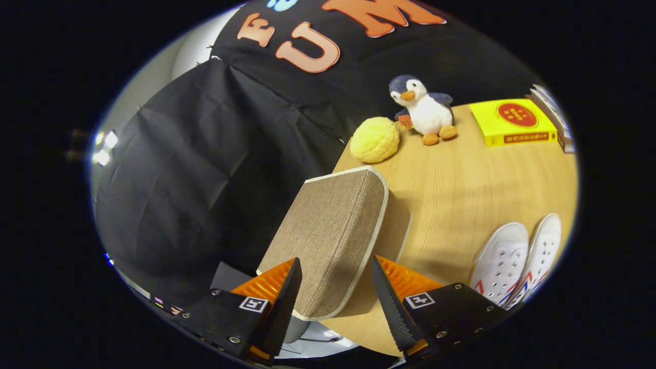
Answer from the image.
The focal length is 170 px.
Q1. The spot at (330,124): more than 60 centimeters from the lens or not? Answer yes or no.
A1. Yes

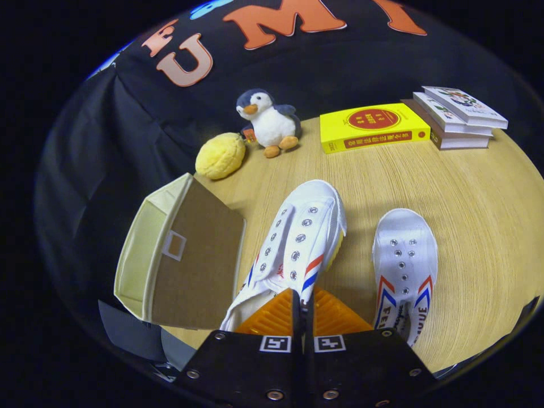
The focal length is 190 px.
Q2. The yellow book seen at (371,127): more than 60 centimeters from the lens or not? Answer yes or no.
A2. No

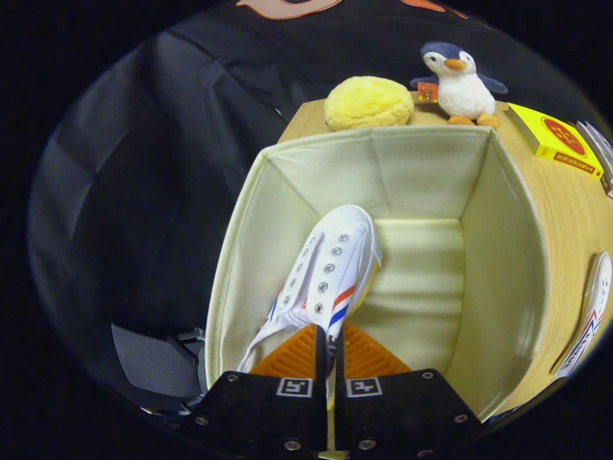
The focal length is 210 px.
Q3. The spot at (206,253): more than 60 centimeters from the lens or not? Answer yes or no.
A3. Yes

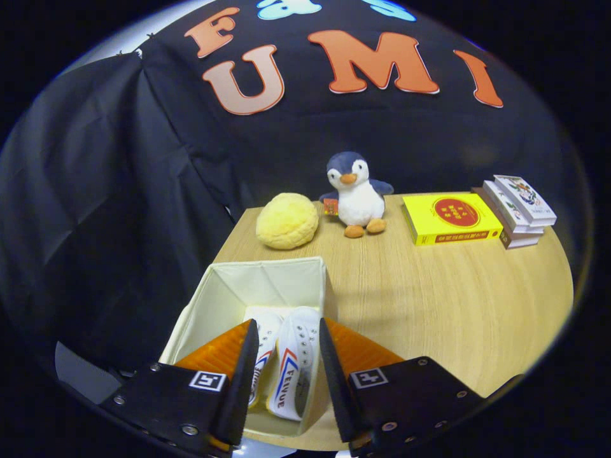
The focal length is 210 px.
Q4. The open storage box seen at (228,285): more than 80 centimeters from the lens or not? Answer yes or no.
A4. No

